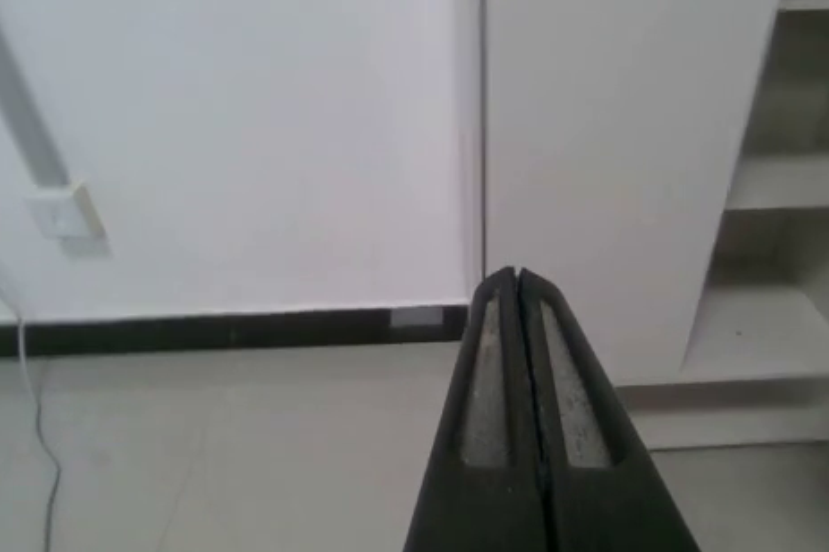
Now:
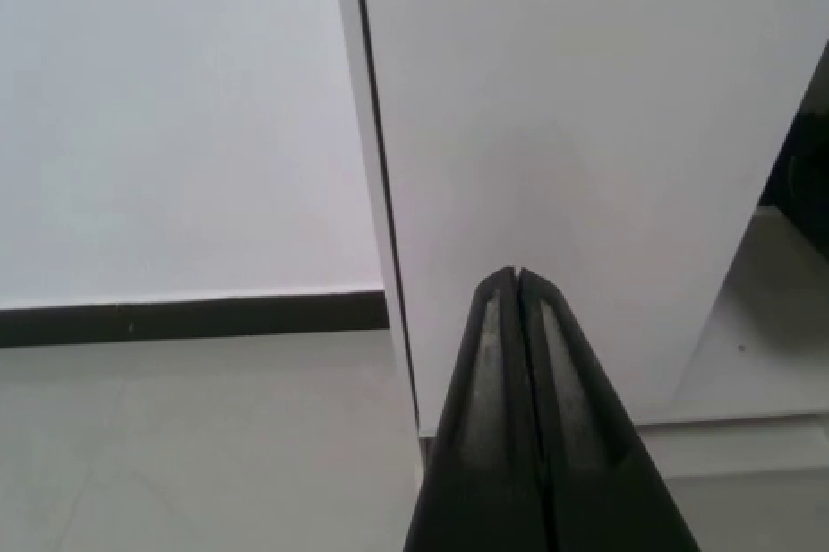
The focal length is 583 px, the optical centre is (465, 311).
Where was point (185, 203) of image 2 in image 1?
[304, 227]
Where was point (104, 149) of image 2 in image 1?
[252, 184]
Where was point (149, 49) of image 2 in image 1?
[300, 111]
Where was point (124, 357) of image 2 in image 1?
[233, 359]
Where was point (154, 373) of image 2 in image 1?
[260, 370]
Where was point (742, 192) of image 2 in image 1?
[721, 179]
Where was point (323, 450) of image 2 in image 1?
[402, 425]
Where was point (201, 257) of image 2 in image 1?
[308, 272]
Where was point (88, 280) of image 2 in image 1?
[216, 292]
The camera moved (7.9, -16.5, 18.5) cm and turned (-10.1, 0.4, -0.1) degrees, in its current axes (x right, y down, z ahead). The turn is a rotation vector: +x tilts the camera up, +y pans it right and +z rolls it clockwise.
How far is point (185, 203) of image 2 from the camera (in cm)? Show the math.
In image 1: (304, 227)
Lens distortion: small
Corrected for the turn = (304, 227) rotated by (10.1, -0.4, 0.1) degrees = (293, 118)
Disparity in x = 293 - 185 = 108 px
Pixels from centre = 293 - 465 = -172 px
Depth = (focal length · move right - pixels from centre · move ahead) / disparity = (583 · 7.9 - (-172) · 18.5) / 108 = (4605.7 - (-3182)) / 108 = 7787.7 / 108 = 72.1 cm
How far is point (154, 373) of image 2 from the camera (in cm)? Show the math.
In image 1: (260, 370)
Lens distortion: small
Corrected for the turn = (260, 370) rotated by (10.1, -0.4, 0.1) degrees = (256, 267)
Disparity in y = 267 - 373 = -106 px
Pixels from centre = 267 - 311 = -44 px
Depth = (focal length · move down - pixels from centre · move ahead) / disparity = (583 · (-16.5) - (-44) · 18.5) / (-106) = (-9619.5 - (-814)) / (-106) = -8805.5 / (-106) = 83.1 cm
